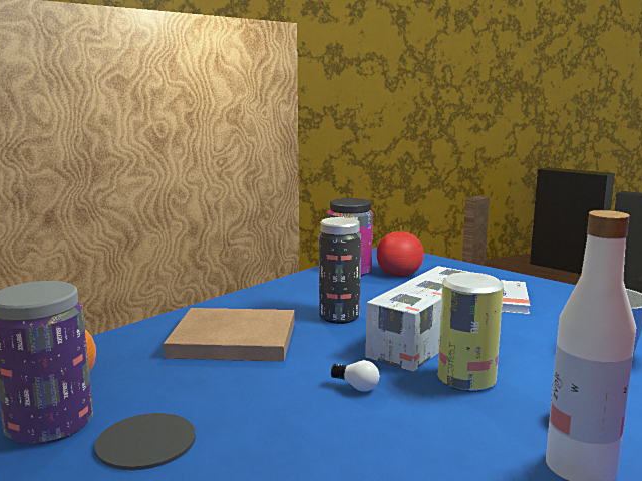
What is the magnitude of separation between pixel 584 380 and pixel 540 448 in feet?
0.360

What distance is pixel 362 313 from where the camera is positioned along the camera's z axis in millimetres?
938

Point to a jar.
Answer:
[40, 361]

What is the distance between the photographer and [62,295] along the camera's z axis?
590 mm

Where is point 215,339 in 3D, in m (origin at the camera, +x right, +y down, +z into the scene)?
(-0.134, 0.125, 0.791)

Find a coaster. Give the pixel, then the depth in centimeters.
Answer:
(144, 441), 59.6 centimeters

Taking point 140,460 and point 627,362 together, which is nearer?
point 627,362

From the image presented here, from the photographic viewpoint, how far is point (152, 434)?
608 millimetres

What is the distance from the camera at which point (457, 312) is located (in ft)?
2.229

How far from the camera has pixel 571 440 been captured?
1.756ft

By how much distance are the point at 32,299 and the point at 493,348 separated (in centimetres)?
47.4

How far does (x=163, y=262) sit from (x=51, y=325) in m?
0.676

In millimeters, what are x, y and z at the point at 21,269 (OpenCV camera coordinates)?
(-499, 48, 1041)

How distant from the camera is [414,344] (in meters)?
0.739

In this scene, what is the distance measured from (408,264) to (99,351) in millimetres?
524

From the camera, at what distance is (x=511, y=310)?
940 millimetres

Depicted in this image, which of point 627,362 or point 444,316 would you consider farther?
point 444,316

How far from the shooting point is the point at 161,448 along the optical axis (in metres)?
0.585

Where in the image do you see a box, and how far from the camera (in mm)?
[231,335], 803 mm

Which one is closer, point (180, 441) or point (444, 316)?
point (180, 441)
